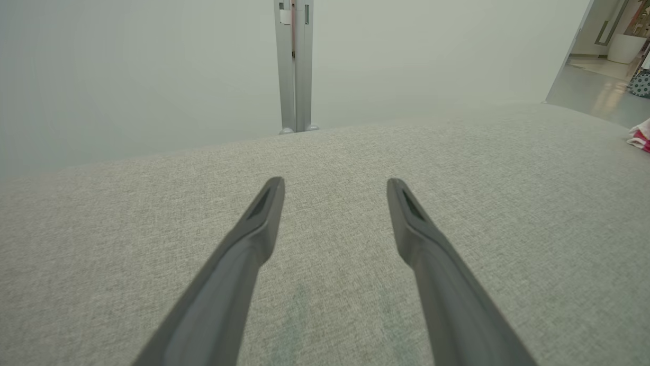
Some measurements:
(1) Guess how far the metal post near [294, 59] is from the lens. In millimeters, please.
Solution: approximately 552 mm
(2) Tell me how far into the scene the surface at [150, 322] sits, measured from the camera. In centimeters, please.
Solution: approximately 12.6 cm
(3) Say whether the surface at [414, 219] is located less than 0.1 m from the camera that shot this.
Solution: yes
